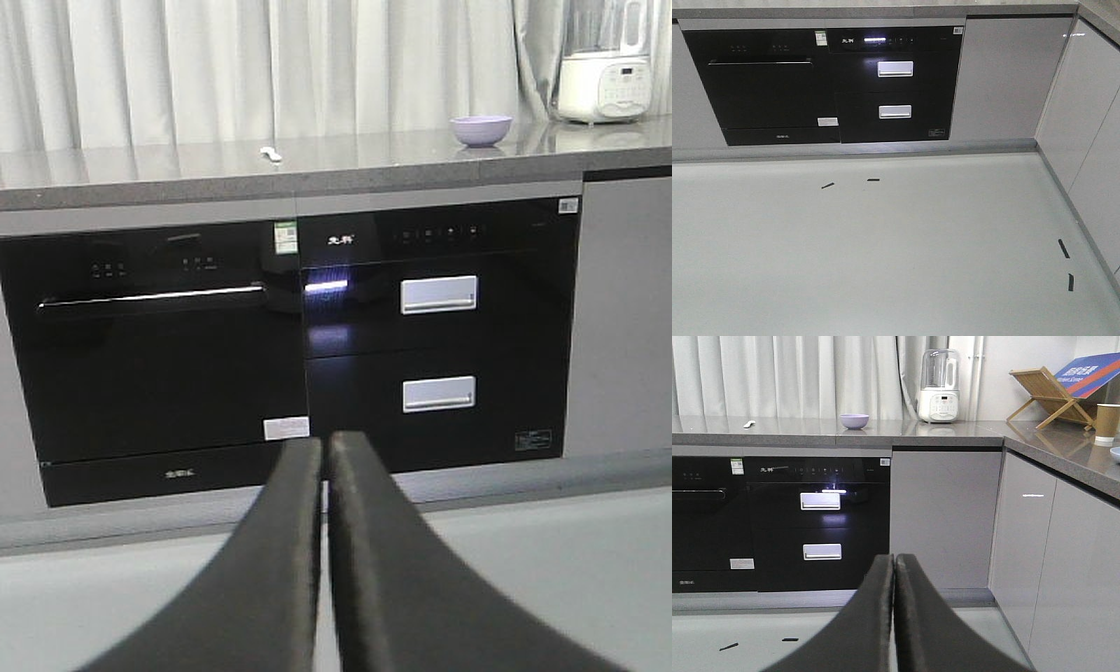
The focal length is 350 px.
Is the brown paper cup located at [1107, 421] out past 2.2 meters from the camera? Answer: nope
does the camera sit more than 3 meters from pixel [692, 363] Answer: nope
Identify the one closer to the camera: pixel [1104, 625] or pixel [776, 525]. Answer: pixel [1104, 625]
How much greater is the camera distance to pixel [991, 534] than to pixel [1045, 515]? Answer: 0.44 meters
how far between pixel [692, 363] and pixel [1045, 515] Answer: 1.74 meters
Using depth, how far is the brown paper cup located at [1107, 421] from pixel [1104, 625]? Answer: 0.64 meters
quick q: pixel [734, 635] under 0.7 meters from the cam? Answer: nope
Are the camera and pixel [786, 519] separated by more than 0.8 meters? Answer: yep
